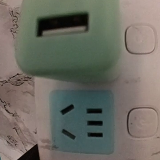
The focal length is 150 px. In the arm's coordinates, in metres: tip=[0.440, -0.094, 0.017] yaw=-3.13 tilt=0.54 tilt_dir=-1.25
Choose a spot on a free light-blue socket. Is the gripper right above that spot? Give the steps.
Free light-blue socket: at (81, 121)
Going straight down, the gripper lands at: (103, 154)
Offset right in the image ≈ -0.005 m
Offset up in the image ≈ 0.029 m
Image right, in the arm's axes = (cos(yaw), sin(yaw)) = (cos(-3.13), sin(-3.13)) = (-1.000, -0.012)
Image up, in the arm's axes = (-sin(yaw), cos(yaw)) = (0.012, -1.000)
Move = offset right * image right + offset up * image up = -0.005 * (-1.000, -0.012) + 0.029 * (0.012, -1.000) = (0.005, -0.029) m
Target = tip + move = (0.440, -0.094) + (0.005, -0.029) = (0.445, -0.123) m
Distance to move = sqrt(0.005^2 + (-0.029)^2) = 0.029 m
Lined up (within 0.02 m)? 0.029 >= 0.02, so no
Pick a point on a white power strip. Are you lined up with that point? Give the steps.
White power strip: at (149, 99)
Going straight down, the gripper lands at: (103, 154)
Offset right in the image ≈ 0.027 m
Offset up in the image ≈ 0.040 m
Image right, in the arm's axes = (cos(yaw), sin(yaw)) = (cos(-3.13), sin(-3.13)) = (-1.000, -0.012)
Image up, in the arm's axes = (-sin(yaw), cos(yaw)) = (0.012, -1.000)
Move = offset right * image right + offset up * image up = 0.027 * (-1.000, -0.012) + 0.040 * (0.012, -1.000) = (-0.027, -0.040) m
Target = tip + move = (0.440, -0.094) + (-0.027, -0.040) = (0.413, -0.134) m
Distance to move = sqrt((-0.027)^2 + (-0.040)^2) = 0.048 m
Lined up (within 0.02 m)? 0.048 >= 0.02, so no
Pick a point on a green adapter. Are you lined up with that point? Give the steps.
Green adapter: at (68, 23)
Going straight down, the gripper lands at: (103, 154)
Offset right in the image ≈ 0.001 m
Offset up in the image ≈ 0.066 m
Image right, in the arm's axes = (cos(yaw), sin(yaw)) = (cos(-3.13), sin(-3.13)) = (-1.000, -0.012)
Image up, in the arm's axes = (-sin(yaw), cos(yaw)) = (0.012, -1.000)
Move = offset right * image right + offset up * image up = 0.001 * (-1.000, -0.012) + 0.066 * (0.012, -1.000) = (0.000, -0.066) m
Target = tip + move = (0.440, -0.094) + (0.000, -0.066) = (0.440, -0.160) m
Distance to move = sqrt(0.000^2 + (-0.066)^2) = 0.066 m
Lined up (within 0.02 m)? 0.066 >= 0.02, so no
